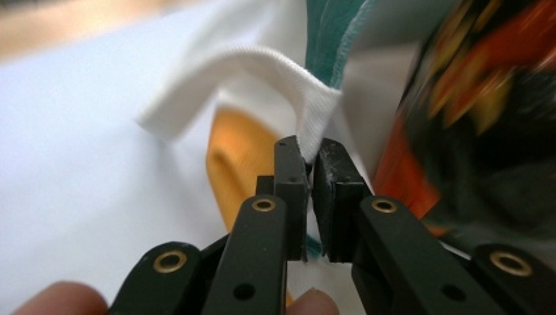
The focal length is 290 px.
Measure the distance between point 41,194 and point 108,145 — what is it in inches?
1.87

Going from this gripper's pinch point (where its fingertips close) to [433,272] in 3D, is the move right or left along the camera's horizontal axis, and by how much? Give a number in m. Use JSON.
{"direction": "right", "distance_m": 0.019}

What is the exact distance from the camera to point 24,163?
181 mm

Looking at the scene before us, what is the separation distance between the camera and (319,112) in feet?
0.330

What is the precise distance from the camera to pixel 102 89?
21.6 cm

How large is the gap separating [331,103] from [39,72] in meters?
0.237

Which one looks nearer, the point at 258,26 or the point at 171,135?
the point at 171,135

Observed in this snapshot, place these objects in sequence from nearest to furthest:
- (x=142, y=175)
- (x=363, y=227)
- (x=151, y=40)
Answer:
(x=363, y=227), (x=142, y=175), (x=151, y=40)

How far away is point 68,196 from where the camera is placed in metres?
0.174

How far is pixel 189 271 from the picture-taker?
0.057m

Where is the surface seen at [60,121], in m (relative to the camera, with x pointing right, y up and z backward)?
(-0.152, 0.025, -0.198)

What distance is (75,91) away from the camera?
0.212 meters

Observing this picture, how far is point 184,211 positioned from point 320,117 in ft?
0.385

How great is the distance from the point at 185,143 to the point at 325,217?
14.4cm

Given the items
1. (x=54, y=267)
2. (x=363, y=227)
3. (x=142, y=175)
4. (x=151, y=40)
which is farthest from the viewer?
(x=151, y=40)

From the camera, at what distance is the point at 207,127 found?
0.688 ft

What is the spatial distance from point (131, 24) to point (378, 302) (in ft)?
0.948

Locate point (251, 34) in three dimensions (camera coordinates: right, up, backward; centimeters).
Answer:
(-2.5, 11.6, -26.8)

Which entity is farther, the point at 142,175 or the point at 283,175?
the point at 142,175

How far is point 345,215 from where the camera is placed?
0.265 ft

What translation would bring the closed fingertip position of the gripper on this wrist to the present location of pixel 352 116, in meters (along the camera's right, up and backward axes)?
(0.049, 0.040, -0.112)

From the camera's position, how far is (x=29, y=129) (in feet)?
0.632

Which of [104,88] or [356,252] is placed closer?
[356,252]

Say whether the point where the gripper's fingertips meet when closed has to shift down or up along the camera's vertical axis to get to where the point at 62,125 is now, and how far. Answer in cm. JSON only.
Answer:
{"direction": "up", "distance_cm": 3.0}

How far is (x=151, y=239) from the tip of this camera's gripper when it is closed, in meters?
0.108

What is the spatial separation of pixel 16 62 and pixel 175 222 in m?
0.185

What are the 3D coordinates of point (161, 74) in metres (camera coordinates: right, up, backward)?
(-0.094, 0.068, -0.230)
